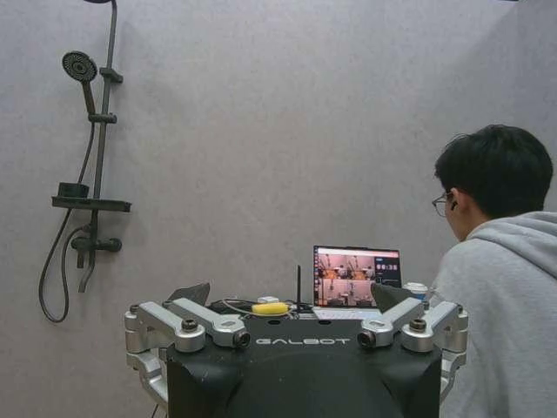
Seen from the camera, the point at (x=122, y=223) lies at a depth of 139.9 centimeters.
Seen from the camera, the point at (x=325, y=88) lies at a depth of 145.3 centimeters.
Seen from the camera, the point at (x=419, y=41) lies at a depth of 147.6 centimeters.
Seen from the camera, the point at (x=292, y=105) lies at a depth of 144.5 centimeters.
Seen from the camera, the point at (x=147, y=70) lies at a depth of 143.5 centimeters.
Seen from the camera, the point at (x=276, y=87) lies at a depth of 144.7 centimeters.
